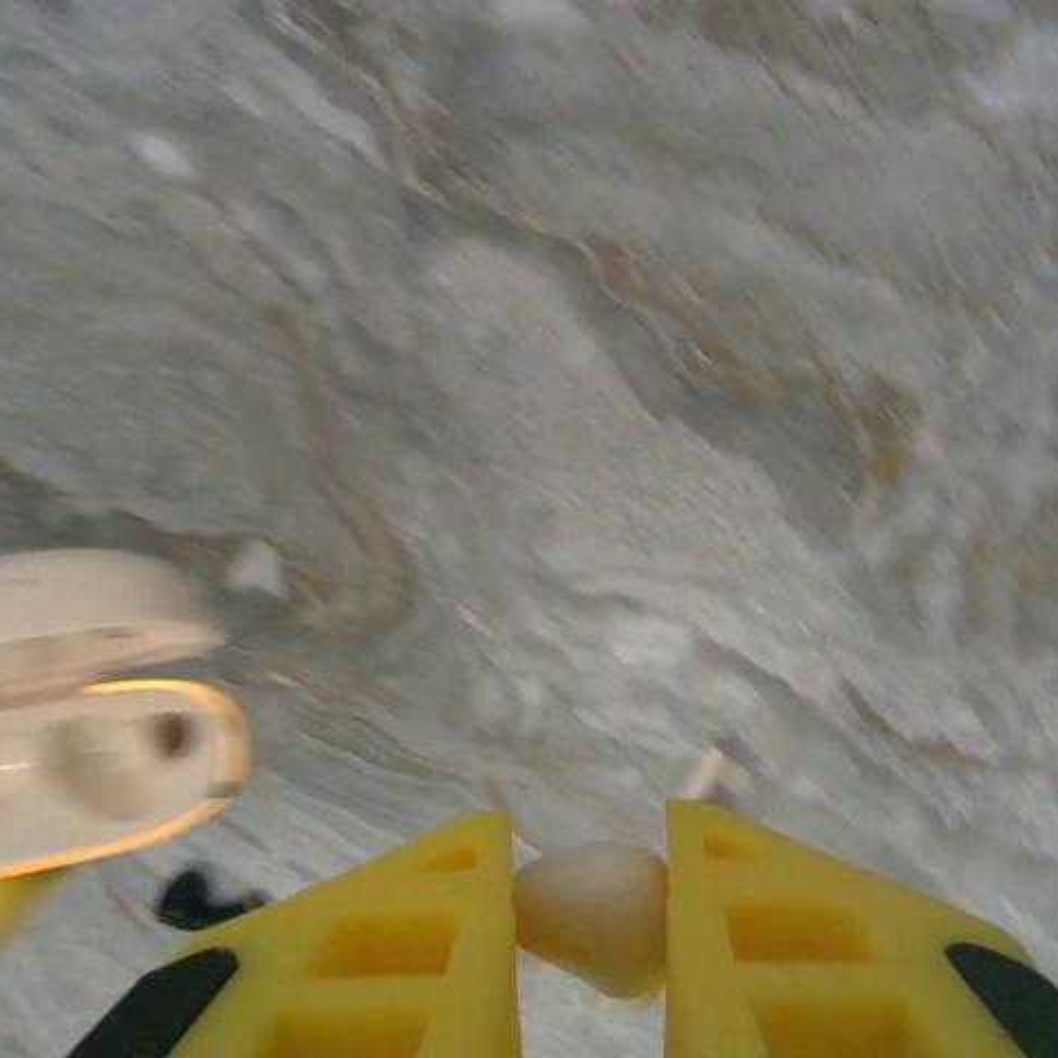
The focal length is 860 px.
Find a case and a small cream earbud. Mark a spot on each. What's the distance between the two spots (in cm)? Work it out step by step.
Case: pixel (38, 772), depth ≈ 11.7 cm
Small cream earbud: pixel (589, 924), depth ≈ 8.3 cm
Difference across the image ≈ 7.5 cm
Depth difference = 11.7 − 8.3 = 3.4 cm
Total distance = √(difference across the image² + depth difference²) = √(7.5² + 3.4²) = 8.2 cm
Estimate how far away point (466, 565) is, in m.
0.265
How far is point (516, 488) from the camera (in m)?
0.266
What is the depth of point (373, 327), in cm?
29.3
